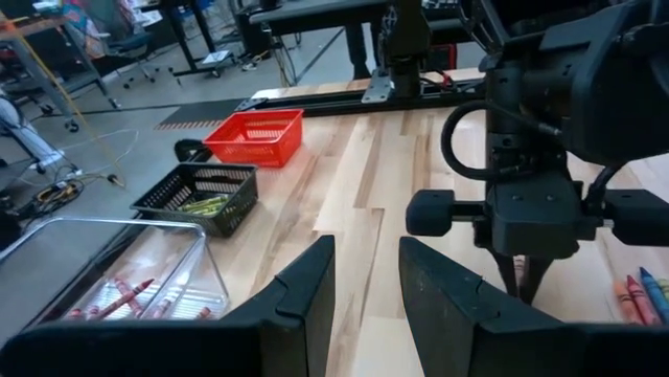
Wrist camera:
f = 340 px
For alignment with the blue crayon located at 651,286, the direction of travel is right.
The gripper's remaining advance to be level with the orange crayon located at 630,313 is 12.7 cm.
To face the orange crayon located at 630,313 head-on, the arm should shift in its camera frame down.
With the gripper as reference, the orange crayon located at 630,313 sits to the right.
From where the picture was taken, the blue crayon located at 651,286 is about 28.4 cm away.
